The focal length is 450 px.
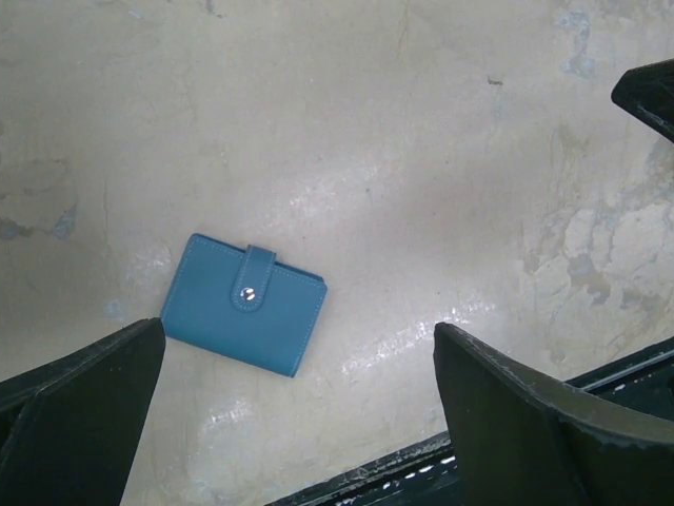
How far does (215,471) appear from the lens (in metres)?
0.34

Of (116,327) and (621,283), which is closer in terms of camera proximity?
(116,327)

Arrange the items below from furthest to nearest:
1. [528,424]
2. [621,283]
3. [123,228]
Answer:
[621,283], [123,228], [528,424]

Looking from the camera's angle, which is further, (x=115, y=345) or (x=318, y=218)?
(x=318, y=218)

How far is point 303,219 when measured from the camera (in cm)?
34.4

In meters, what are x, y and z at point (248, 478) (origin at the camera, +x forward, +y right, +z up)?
(0.342, -0.069, -0.173)

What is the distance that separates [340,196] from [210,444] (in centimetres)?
21.2

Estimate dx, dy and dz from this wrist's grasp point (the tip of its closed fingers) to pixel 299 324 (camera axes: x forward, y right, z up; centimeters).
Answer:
(17.8, -1.4, -2.6)

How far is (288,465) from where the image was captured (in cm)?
34.7

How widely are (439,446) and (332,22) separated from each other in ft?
1.13

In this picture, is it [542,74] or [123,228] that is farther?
[542,74]

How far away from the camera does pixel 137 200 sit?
1.058ft

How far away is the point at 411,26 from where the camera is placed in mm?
356

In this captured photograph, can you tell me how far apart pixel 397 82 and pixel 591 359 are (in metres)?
0.28

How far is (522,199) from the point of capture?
0.38 m

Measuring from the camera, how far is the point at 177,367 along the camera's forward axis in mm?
330

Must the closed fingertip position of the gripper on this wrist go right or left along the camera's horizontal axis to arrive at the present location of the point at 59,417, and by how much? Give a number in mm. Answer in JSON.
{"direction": "left", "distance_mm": 41}

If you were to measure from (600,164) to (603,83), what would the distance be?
0.07 metres

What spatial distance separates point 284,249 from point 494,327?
0.18 metres

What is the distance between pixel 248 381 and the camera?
340 mm

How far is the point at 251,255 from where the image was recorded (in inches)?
12.55

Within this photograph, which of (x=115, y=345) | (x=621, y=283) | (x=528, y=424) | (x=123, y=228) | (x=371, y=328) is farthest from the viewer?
(x=621, y=283)

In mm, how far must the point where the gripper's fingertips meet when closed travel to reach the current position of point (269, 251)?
184

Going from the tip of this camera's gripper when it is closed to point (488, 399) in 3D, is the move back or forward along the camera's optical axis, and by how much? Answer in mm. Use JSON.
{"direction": "back", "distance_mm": 45}

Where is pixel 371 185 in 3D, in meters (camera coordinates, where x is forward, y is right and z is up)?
(0.353, 0.026, 0.053)

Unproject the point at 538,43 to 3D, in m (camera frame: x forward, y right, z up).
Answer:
(0.375, 0.165, 0.171)

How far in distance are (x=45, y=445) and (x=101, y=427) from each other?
2.2 centimetres
